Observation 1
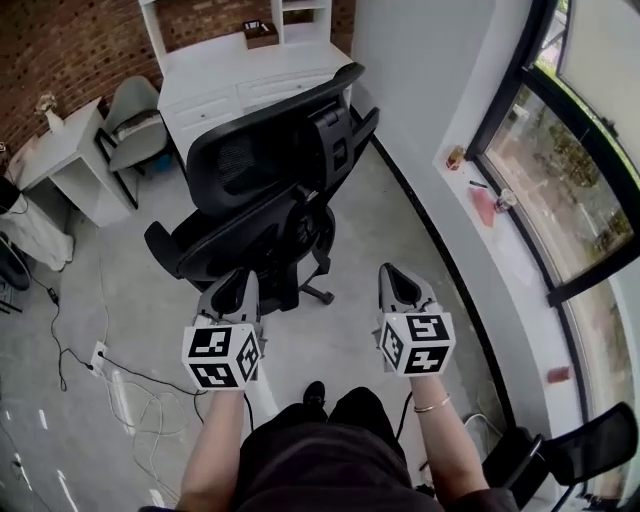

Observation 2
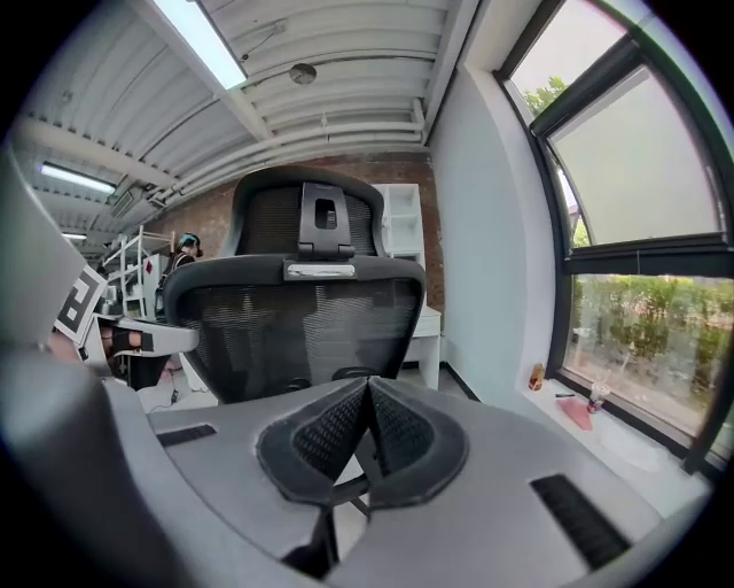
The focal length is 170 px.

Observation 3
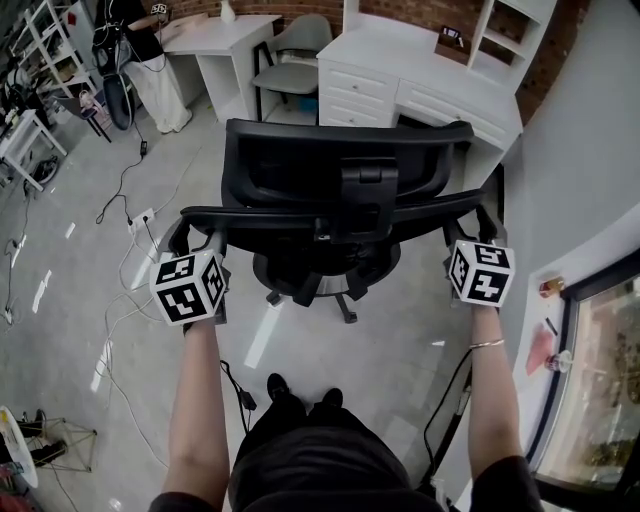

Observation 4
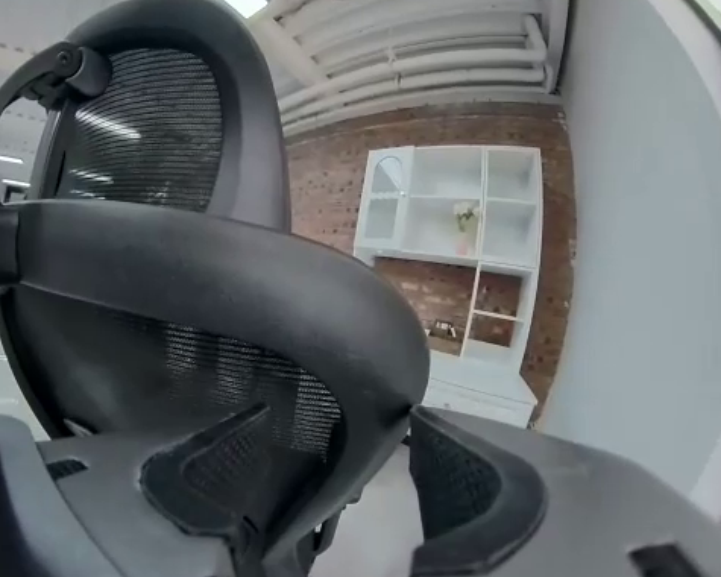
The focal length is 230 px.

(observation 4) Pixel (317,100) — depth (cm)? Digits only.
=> 165.9
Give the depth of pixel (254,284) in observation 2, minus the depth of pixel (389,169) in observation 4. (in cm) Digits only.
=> -112.7
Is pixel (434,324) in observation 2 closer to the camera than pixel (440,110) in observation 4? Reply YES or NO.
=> YES
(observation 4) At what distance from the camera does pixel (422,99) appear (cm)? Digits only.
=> 152.4
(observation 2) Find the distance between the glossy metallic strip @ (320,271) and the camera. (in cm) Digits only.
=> 23.3
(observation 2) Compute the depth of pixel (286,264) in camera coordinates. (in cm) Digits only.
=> 21.4
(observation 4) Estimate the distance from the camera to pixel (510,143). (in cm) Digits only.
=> 132.5
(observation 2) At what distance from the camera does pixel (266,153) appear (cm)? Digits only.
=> 151.9
